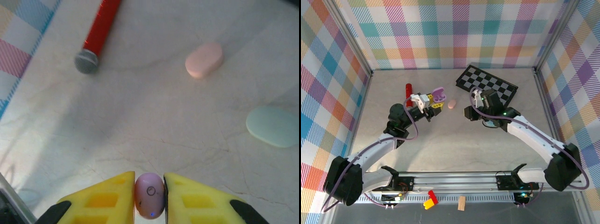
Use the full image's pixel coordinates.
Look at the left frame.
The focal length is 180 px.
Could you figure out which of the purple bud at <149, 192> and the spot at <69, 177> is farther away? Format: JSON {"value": "spot at <69, 177>"}
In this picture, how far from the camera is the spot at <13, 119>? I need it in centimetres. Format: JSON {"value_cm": 52.7}
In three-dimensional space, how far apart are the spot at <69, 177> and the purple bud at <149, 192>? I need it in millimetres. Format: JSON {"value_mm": 343}
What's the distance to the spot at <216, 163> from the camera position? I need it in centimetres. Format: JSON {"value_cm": 25.4}
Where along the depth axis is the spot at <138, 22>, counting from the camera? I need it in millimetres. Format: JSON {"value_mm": 405}
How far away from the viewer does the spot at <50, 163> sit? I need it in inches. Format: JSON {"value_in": 16.0}
